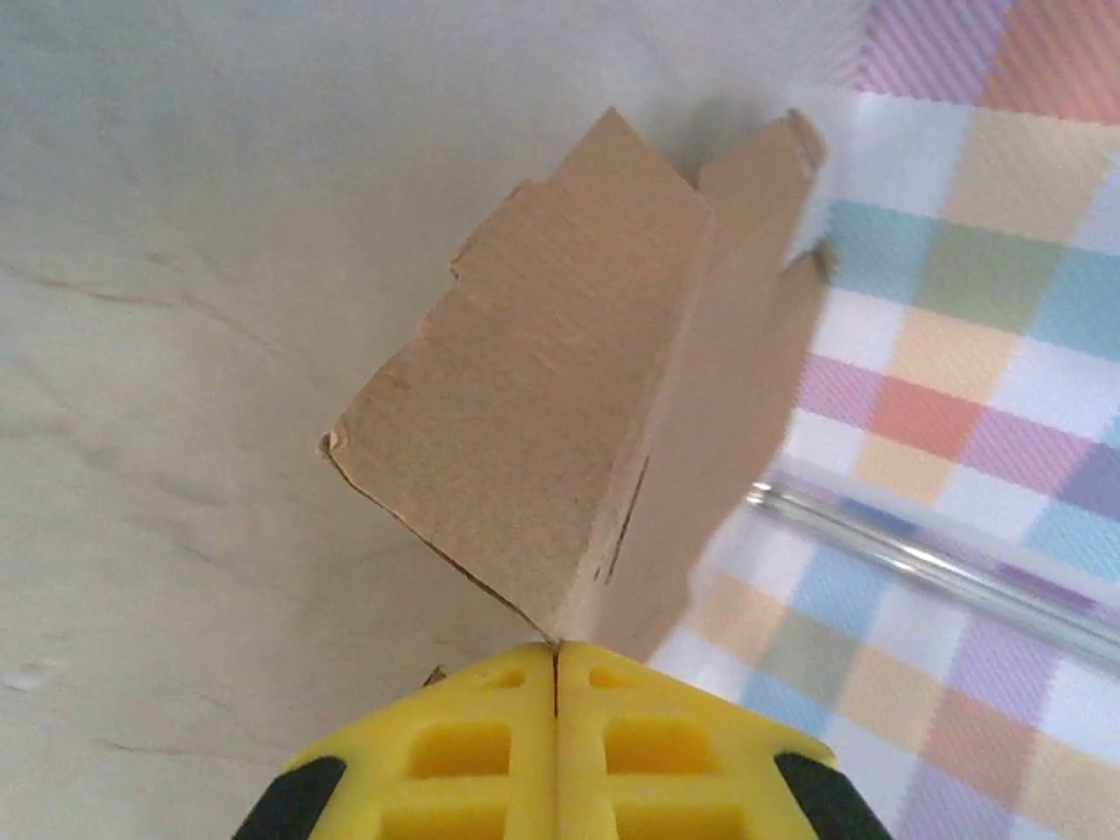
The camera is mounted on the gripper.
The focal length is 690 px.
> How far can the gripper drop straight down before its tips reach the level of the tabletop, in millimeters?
102 mm
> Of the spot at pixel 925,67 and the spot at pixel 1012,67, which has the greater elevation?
The spot at pixel 1012,67
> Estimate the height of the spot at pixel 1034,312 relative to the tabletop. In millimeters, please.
166 mm
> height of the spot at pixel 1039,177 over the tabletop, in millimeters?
129 mm
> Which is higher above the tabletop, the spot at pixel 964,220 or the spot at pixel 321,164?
The spot at pixel 964,220
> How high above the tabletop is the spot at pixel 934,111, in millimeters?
53 mm
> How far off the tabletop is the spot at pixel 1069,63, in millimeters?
119 mm
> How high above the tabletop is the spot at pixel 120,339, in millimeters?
0 mm
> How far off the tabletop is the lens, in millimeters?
130 mm
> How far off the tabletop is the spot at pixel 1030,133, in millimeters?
114 mm
